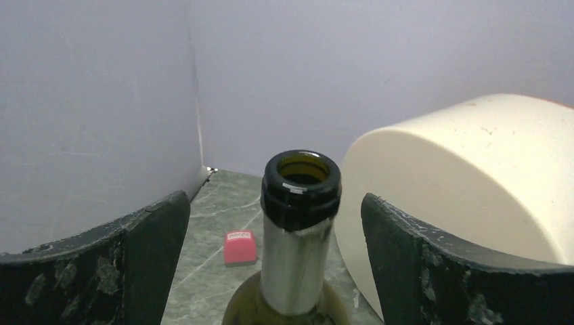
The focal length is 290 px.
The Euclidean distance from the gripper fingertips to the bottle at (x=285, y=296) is 47 mm.
